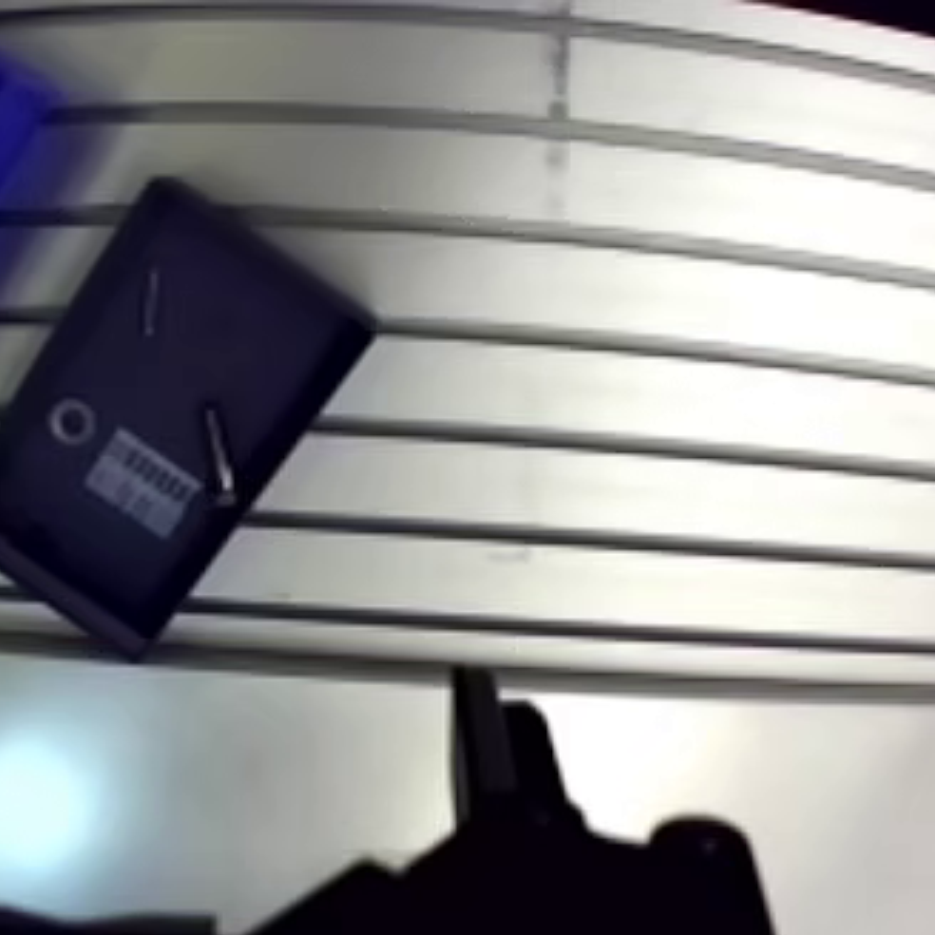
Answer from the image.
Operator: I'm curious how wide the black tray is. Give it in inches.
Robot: 5.0 inches
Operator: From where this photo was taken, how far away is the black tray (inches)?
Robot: 20.0 inches
